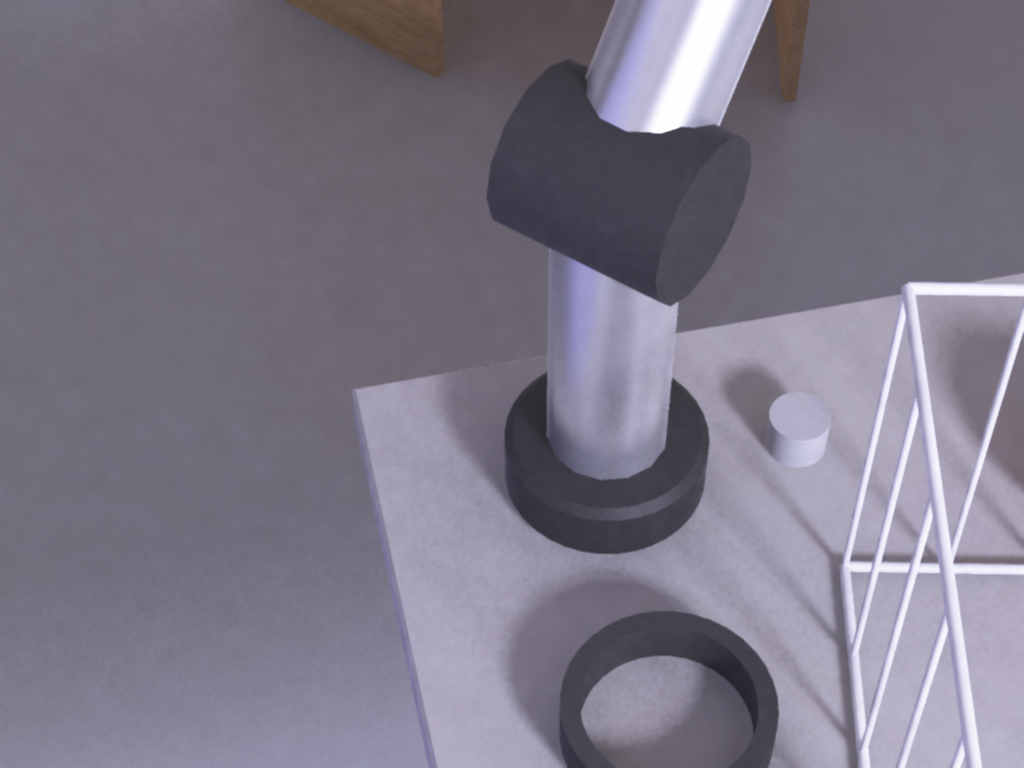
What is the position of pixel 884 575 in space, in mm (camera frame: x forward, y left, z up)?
(895, -171, -88)

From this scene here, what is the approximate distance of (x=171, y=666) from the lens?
5.488 ft

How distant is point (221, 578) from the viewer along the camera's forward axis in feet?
5.673

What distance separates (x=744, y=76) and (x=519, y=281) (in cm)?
39.0

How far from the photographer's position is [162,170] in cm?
205.2

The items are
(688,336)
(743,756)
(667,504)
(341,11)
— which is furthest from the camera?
(341,11)

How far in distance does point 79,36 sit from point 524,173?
1.544 metres

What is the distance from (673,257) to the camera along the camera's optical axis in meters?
0.750

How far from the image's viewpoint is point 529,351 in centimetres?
189.2

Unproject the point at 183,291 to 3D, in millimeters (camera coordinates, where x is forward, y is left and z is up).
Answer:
(1944, 329, 93)

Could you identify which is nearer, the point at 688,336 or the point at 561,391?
the point at 561,391

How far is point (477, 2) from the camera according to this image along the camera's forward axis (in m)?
2.218

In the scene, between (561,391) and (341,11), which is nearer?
(561,391)

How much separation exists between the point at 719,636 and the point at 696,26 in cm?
27.1

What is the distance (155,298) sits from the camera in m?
1.939

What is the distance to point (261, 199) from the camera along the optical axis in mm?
2024

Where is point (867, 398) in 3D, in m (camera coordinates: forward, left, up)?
(0.960, -0.176, -0.007)

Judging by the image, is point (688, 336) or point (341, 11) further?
point (341, 11)

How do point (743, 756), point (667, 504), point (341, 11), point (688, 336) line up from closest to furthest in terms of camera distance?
point (743, 756), point (667, 504), point (688, 336), point (341, 11)

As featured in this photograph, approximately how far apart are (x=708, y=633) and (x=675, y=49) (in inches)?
10.32

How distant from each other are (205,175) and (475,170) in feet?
0.933

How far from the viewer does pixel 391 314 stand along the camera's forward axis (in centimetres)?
192.3

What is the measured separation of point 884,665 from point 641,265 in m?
0.189
